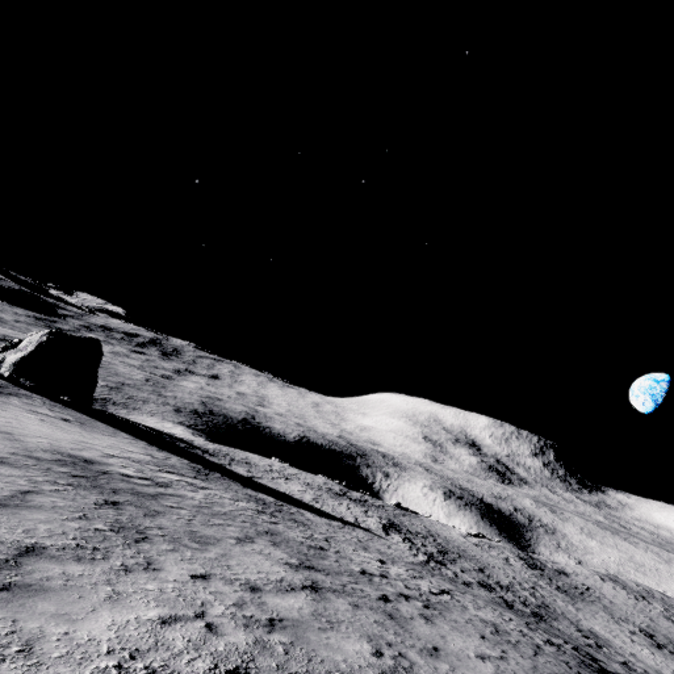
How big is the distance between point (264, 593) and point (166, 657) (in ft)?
13.3

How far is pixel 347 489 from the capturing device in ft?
186

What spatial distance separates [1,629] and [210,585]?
416 cm

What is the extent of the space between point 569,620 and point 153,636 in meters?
36.0

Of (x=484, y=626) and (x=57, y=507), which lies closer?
(x=57, y=507)

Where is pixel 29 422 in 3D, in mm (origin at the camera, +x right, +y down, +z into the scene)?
(-15110, 4198, 20216)

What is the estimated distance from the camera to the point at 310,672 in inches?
229

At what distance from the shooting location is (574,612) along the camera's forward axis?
34856mm

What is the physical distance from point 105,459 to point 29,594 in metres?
14.5

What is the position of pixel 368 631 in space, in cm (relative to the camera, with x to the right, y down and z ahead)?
(61, 596, 874)

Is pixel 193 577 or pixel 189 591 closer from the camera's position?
pixel 189 591

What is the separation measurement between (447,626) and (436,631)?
4.71 feet

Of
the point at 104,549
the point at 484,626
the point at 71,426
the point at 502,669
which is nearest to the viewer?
the point at 104,549

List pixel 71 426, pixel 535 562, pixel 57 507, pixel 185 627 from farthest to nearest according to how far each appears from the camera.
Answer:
1. pixel 535 562
2. pixel 71 426
3. pixel 57 507
4. pixel 185 627

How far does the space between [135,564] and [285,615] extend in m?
2.85

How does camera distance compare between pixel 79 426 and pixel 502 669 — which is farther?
pixel 79 426

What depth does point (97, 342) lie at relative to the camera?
39403 millimetres

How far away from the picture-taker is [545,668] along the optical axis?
12327 mm

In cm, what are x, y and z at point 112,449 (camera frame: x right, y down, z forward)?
(-1179, 591, 2175)

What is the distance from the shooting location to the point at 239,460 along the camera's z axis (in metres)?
43.9

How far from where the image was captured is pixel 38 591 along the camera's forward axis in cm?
527

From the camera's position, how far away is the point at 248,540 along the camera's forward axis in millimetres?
12742

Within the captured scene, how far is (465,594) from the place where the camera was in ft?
72.0
